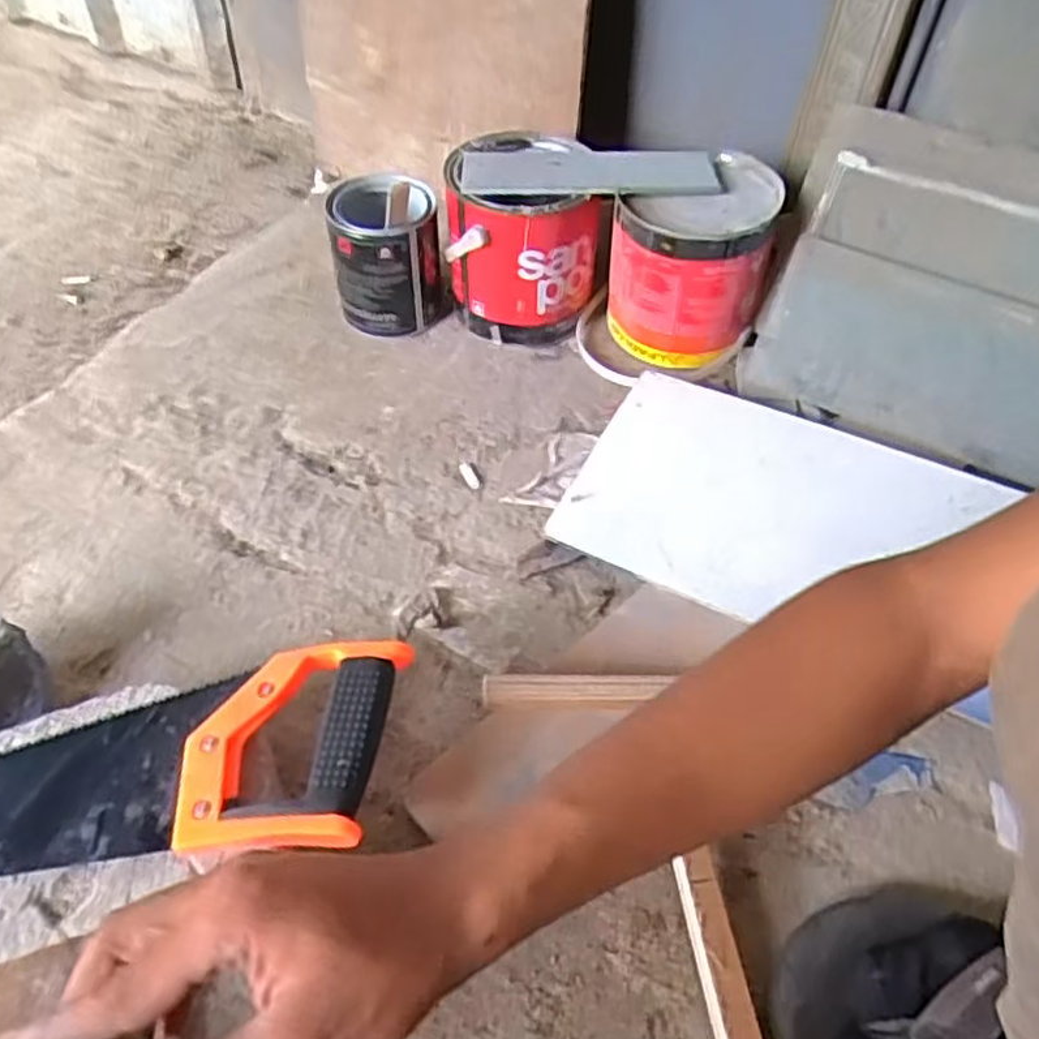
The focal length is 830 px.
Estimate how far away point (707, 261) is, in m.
0.750
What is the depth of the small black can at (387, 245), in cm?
85.9
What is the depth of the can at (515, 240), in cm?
84.9
